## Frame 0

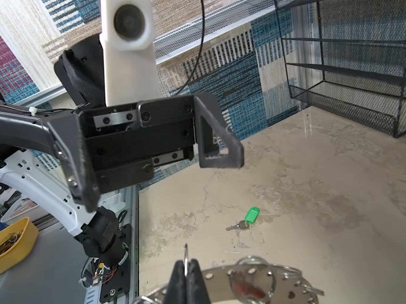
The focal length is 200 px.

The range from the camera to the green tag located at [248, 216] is 48.7 centimeters.
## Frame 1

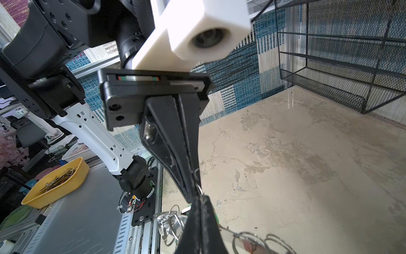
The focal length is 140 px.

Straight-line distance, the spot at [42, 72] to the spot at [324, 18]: 79.0 centimeters.
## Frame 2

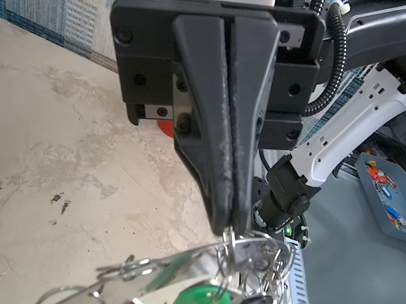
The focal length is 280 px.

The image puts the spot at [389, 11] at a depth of 27.0 centimeters.
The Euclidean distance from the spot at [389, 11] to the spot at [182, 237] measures 40.5 centimeters.
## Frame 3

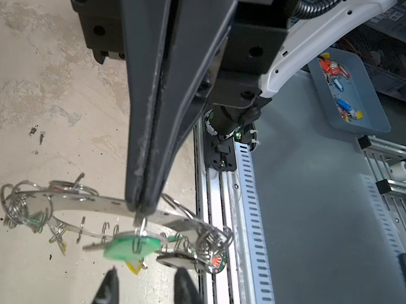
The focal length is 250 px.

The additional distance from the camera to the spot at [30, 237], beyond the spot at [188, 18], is 22.7 centimeters.
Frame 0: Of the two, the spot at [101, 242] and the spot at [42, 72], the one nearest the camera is the spot at [101, 242].
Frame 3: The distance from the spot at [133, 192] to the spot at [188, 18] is 6.4 centimeters.
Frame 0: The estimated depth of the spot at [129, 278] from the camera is 45.3 centimeters.
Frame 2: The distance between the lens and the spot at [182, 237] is 46.9 centimeters.
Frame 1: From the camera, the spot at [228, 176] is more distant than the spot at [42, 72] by 21.4 centimeters.
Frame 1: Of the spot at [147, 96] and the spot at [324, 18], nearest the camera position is the spot at [147, 96].
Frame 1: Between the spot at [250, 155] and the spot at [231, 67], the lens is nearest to the spot at [250, 155].
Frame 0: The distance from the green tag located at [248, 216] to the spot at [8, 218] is 97.4 centimeters.
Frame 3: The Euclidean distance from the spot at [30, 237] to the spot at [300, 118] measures 69.1 centimeters.
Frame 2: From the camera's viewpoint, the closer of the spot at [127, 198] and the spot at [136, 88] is the spot at [136, 88].
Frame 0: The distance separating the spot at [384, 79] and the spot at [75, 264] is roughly 93.2 centimeters.
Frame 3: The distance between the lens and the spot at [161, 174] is 8.8 centimeters.
